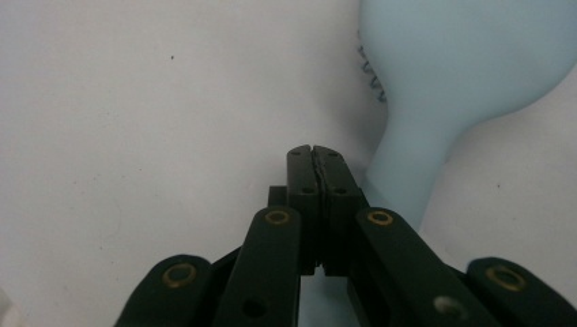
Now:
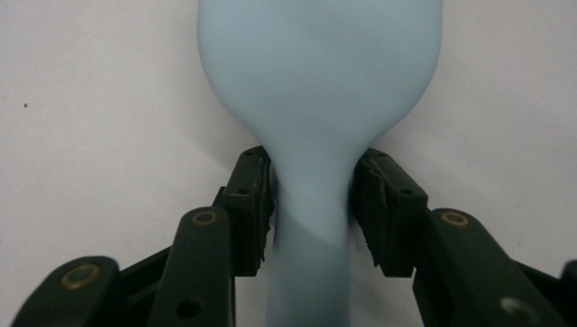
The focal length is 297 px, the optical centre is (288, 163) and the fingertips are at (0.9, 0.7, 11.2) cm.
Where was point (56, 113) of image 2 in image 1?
[197, 67]
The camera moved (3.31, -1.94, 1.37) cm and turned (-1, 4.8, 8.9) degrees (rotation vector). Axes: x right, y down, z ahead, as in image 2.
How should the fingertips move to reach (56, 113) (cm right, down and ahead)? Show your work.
In image 1: (197, 67)
Lens distortion: small
With the camera's turn undone = (197, 67) rotated by (1, -4.8, -8.9) degrees = (154, 76)
Disparity in x = 154 - 56 = 98 px
Pixels from centre = 154 - 288 = -134 px
Depth = (focal length × move right - pixels from centre × move ahead) / disparity = (297 × 3.31 - (-134) × 1.37) / 98 = (983.07 - (-183.58)) / 98 = 1166.65 / 98 = 11.9 cm
Right of the camera = (x - centre x) × depth / focal length = (56 - 288) × 11.9 / 297 = -9.3 cm
Down from the camera = (y - centre y) × depth / focal length = (113 - 163) × 11.9 / 297 = -2.0 cm
From the fingertips = (right, down, depth) - fingertips = (-9.3, -2.0, 11.9) - (0.9, 0.7, 11.2) = (-10.2, -2.7, 0.7) cm
If I closed now, would that point be between the fingertips? no
